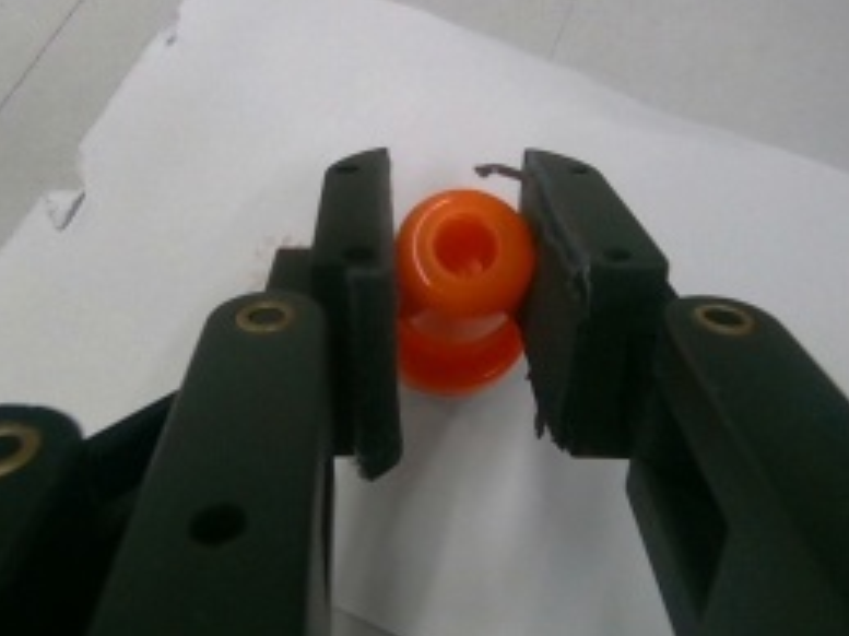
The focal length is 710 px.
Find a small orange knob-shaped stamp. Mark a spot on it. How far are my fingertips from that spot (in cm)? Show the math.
Where the fingertips would meet: pixel (438, 251), depth: about 10.8 cm
Small orange knob-shaped stamp: pixel (467, 257), depth: about 10.5 cm
Forward = object depth - fingertip depth = 10.5 - 10.8 = -0.3 cm
Right of the fingertips: about 0.4 cm
Down from the fingertips: about 0.1 cm
Straight-line distance = sqrt(forward^2 + right^2 + down^2) = sqrt((-0.3)^2 + 0.4^2 + 0.1^2) = 0.5 cm
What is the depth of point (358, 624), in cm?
10.3
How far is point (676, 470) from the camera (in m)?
0.076
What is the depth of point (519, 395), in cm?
11.5
